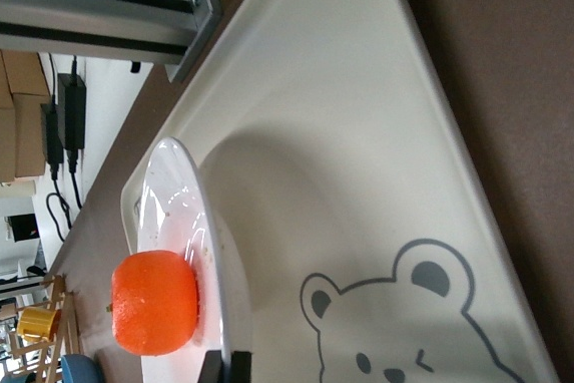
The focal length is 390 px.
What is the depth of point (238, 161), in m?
0.259
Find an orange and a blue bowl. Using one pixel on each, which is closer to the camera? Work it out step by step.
Orange: pixel (154, 290), depth ≈ 23.8 cm
Blue bowl: pixel (80, 372), depth ≈ 73.8 cm
Compare the depths: 23.8 < 73.8
Closer: orange
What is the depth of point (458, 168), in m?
0.142
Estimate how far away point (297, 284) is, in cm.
23.1
